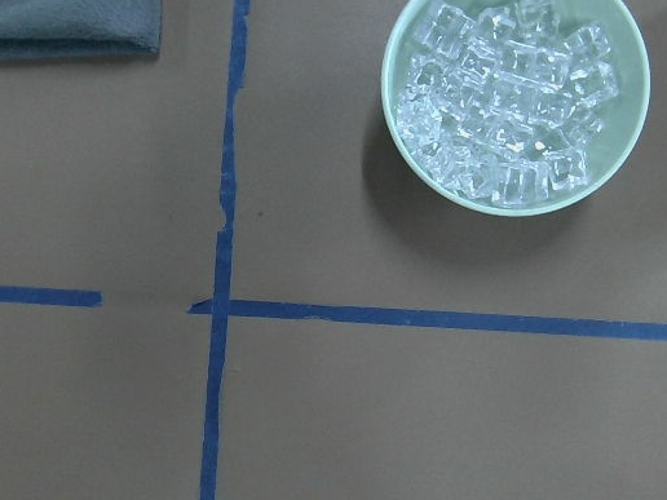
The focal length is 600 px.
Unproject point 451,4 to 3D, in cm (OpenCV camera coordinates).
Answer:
(6.3, -13.0, 32.0)

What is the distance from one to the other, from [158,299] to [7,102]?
0.152m

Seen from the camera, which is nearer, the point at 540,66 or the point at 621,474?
the point at 540,66

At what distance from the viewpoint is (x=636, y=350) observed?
353 mm

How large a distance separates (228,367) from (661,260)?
268 mm

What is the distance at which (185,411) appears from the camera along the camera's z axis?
35.9 cm

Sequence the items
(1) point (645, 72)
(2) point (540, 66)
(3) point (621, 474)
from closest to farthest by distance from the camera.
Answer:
(1) point (645, 72) → (2) point (540, 66) → (3) point (621, 474)

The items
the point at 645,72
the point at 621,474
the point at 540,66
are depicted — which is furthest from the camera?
the point at 621,474

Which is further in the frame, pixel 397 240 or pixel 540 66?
pixel 397 240

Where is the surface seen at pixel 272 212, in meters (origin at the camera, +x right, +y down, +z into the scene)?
(-0.037, -0.023, 0.363)

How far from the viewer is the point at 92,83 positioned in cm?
37.0

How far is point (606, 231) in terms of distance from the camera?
35.6 centimetres

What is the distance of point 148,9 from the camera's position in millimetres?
357

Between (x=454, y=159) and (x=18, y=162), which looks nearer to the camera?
(x=454, y=159)

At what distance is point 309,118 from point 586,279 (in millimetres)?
193

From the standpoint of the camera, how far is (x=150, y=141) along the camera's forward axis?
0.367 m

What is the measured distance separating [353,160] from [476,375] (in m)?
0.149

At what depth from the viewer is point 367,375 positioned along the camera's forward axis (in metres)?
0.357

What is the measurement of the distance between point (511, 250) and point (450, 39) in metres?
0.126

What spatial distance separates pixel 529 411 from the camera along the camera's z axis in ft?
1.158

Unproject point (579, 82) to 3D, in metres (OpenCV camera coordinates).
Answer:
(0.133, -0.090, 0.323)

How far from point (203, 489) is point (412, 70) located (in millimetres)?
272

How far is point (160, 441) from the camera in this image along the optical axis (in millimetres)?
359
